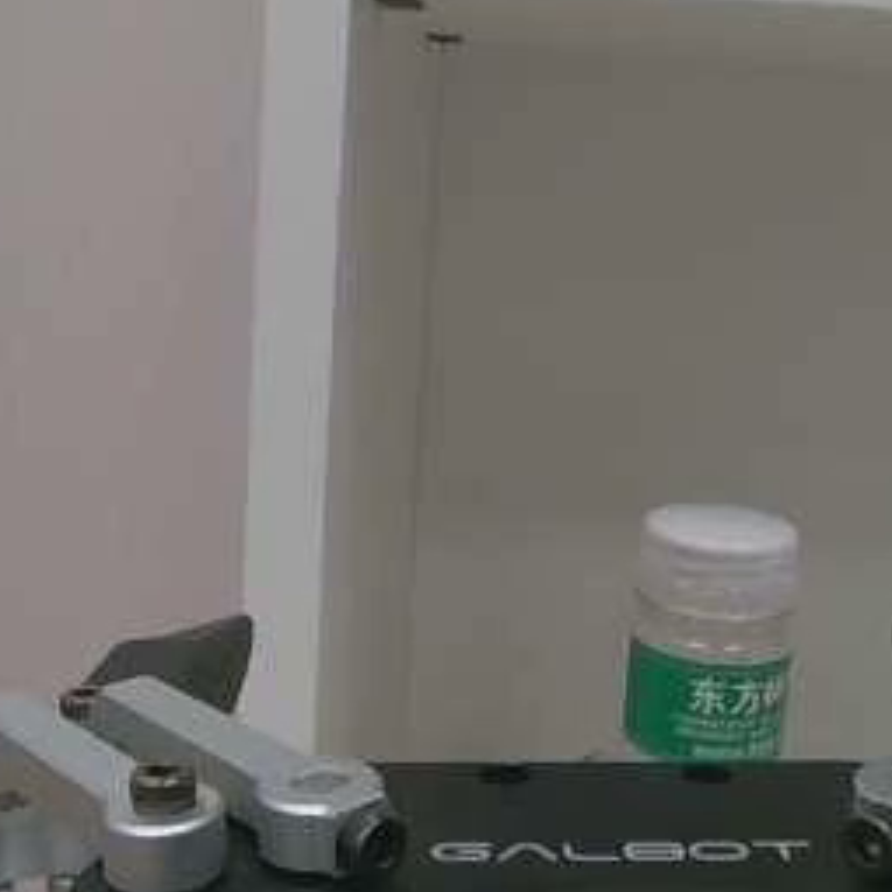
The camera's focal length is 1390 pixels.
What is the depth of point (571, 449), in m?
0.550
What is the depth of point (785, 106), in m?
0.529
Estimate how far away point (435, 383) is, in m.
0.547
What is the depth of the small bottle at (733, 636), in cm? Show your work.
Actual size ≈ 3.9 cm
Edge pixels: (633, 629), (790, 640)
Apparent size = √((790 − 633)² + (640 − 629)²) = 157 px
Distance from the camera = focal length × actual size ÷ apparent size = 1390 × 3.9 ÷ 157 = 34.5 cm
